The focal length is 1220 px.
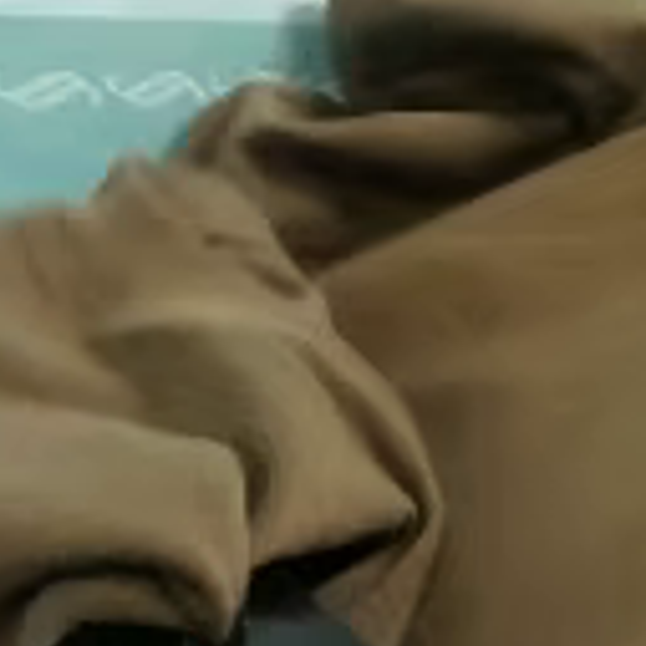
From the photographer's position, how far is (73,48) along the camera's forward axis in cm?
31.9

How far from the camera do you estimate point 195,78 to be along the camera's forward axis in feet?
1.13

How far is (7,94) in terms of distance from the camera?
30.5 centimetres

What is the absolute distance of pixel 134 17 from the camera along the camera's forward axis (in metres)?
0.33
